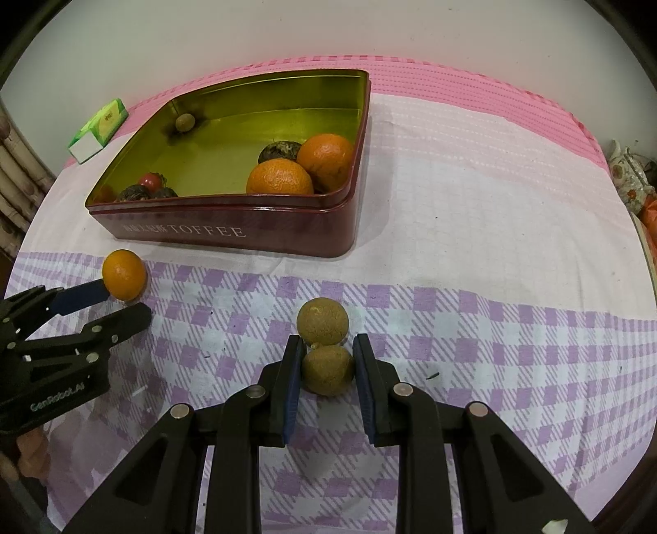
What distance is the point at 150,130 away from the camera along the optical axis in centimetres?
19.6

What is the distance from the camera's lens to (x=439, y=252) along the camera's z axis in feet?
0.476

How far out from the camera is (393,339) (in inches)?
5.00

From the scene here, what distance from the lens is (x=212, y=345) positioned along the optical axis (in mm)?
134

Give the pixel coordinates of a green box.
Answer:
(99,127)

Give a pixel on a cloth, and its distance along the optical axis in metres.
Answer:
[472,206], 0.158 metres

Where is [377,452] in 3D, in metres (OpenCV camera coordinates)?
(0.025, 0.086, 0.103)

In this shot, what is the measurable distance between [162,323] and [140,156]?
197 millimetres

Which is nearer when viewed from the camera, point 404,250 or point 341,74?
point 404,250

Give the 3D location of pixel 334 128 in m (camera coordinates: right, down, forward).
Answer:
(0.007, -0.141, 0.207)

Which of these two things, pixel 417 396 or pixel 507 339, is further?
pixel 507 339

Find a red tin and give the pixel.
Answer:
(230,226)

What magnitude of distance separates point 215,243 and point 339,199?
94 mm

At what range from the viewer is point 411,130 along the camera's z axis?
199 mm

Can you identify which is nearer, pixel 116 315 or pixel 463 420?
pixel 463 420

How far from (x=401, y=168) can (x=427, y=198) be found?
0.034m

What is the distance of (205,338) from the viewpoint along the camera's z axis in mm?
136

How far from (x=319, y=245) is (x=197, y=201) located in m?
0.072

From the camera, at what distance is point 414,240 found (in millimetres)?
150

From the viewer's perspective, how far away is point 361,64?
27.9 centimetres
